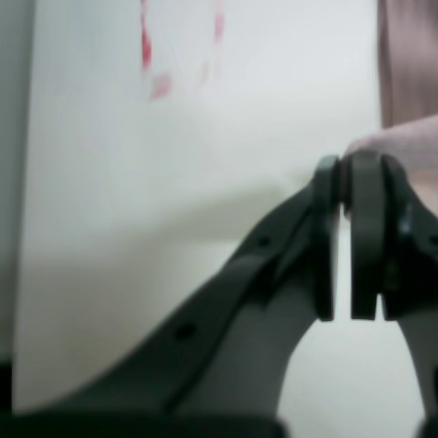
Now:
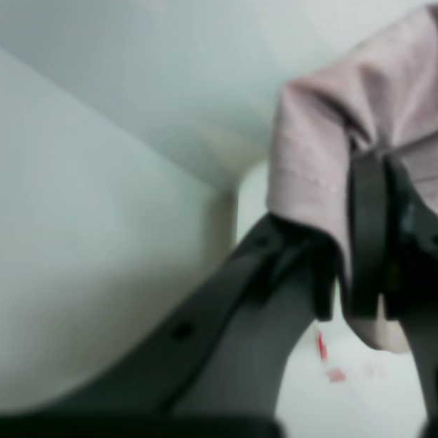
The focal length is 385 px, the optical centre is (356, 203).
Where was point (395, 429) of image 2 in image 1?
[226, 147]
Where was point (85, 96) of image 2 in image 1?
out of view
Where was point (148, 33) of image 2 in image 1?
out of view
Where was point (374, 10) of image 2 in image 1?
out of view
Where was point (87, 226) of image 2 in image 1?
out of view
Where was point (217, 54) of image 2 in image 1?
out of view
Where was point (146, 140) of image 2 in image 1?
out of view
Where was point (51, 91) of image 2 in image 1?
out of view
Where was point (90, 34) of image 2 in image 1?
out of view
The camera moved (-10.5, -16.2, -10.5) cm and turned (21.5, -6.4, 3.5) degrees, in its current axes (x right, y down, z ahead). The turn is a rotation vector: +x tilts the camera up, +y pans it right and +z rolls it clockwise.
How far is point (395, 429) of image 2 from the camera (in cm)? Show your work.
Same point in image 1: (226, 147)
Lens distortion: small
Corrected for the turn = (226, 147) rotated by (-21.5, 6.4, -3.5) degrees = (272, 300)
Shift in y = 300 - 429 = -129 px
Pixels from centre = 300 - 203 = 97 px
Depth = (focal length · move down - pixels from centre · move ahead) / shift = (385 · (-16.2) - 97 · (-10.5)) / (-129) = (-6237 - (-1018.5)) / (-129) = -5218.5 / (-129) = 40.5 cm
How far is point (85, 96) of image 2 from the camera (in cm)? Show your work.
Same point in image 1: out of view, so can't triangulate
Estimated depth ≈ 54.8 cm
